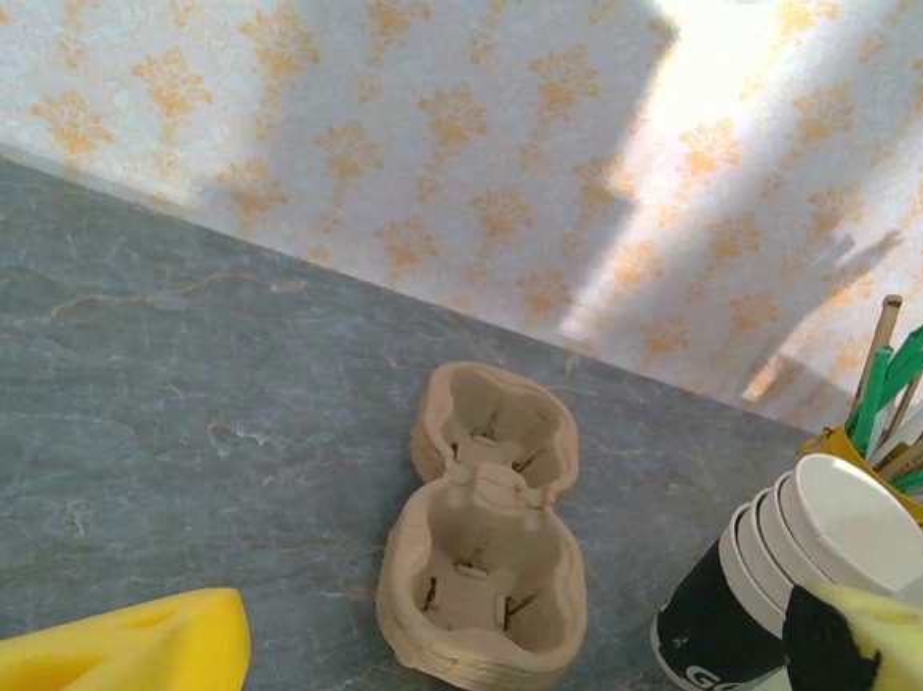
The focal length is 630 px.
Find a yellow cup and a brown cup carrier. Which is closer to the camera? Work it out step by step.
Yellow cup: pixel (834, 440), depth ≈ 50.8 cm
Brown cup carrier: pixel (482, 591), depth ≈ 35.9 cm
Compare the depths: 35.9 < 50.8
Answer: brown cup carrier
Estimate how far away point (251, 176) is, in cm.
54.5
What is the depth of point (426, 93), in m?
0.508
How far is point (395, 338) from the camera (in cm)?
54.1
